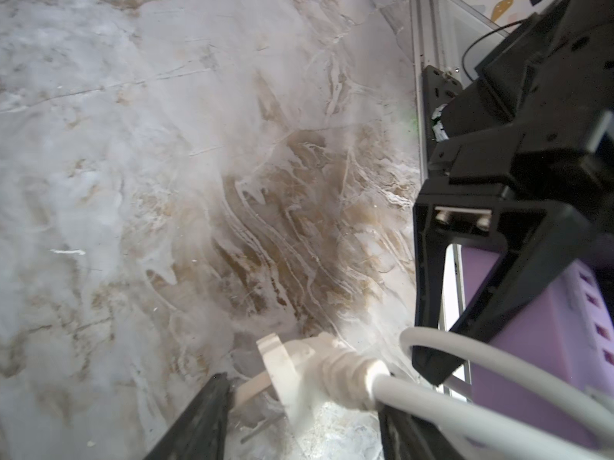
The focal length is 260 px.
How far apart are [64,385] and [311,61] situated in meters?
0.34

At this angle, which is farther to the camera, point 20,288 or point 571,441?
point 20,288

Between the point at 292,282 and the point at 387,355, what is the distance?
0.360ft

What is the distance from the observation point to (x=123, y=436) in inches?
5.94

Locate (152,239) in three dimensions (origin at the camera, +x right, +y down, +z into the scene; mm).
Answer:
(-113, 6, 188)

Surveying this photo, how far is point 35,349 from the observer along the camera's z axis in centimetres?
14.7

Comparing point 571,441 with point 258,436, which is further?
point 258,436

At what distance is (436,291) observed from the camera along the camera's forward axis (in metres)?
0.13

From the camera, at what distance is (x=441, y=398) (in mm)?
67

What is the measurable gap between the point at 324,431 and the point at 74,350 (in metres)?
0.18

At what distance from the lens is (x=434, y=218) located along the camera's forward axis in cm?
12.9

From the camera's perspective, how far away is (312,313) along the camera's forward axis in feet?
0.72

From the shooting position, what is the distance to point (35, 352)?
0.15 m

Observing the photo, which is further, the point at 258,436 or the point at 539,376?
the point at 258,436

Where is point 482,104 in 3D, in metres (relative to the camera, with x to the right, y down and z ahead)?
(0.193, -0.130, 0.293)

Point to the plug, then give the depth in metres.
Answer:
[298, 370], 0.094 metres

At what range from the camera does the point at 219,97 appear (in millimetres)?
244

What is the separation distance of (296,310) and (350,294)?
55 millimetres
